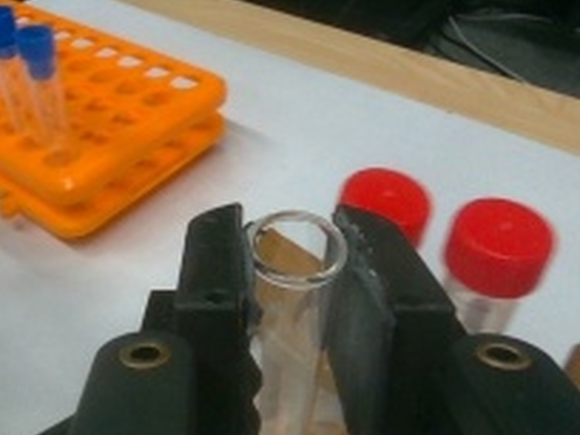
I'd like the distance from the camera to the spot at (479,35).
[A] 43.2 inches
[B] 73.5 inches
[B]
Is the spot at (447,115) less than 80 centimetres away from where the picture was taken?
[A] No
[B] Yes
[B]
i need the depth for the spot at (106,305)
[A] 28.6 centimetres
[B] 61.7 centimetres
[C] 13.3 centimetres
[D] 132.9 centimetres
[A]
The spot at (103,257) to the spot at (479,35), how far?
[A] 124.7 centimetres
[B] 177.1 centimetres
[B]
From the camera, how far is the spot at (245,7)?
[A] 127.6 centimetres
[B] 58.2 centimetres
[B]
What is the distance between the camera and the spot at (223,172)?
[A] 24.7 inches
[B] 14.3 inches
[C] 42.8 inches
[B]
